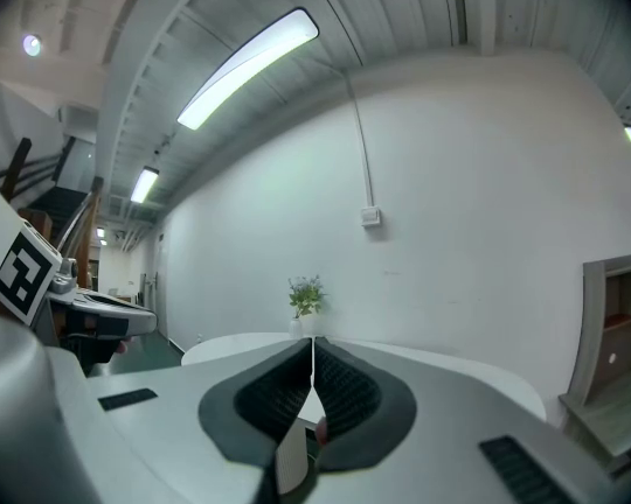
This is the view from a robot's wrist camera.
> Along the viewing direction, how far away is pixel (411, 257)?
Looks like 68 cm.
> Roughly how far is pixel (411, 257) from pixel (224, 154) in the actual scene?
Around 211 cm.
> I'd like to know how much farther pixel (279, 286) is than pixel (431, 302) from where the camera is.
Approximately 42 cm.
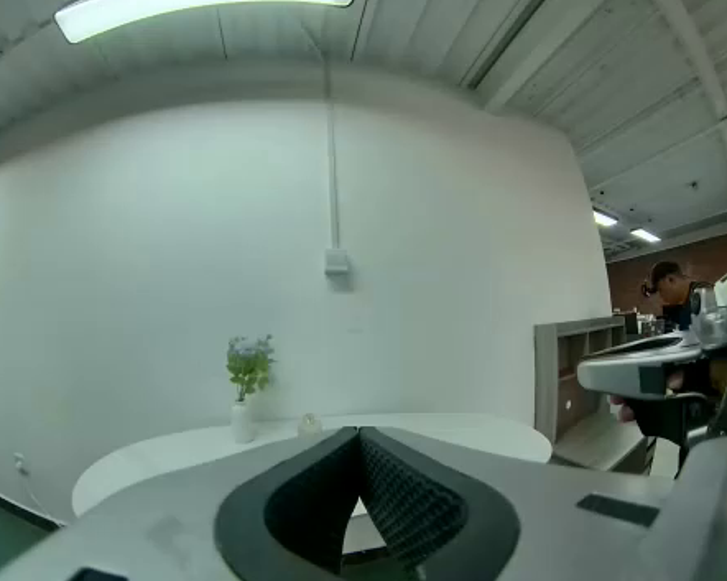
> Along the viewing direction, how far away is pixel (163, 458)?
Looks like 45 cm.
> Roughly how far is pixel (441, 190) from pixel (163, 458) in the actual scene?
Around 141 cm.
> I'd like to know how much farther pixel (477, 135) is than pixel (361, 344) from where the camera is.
Approximately 34 cm.
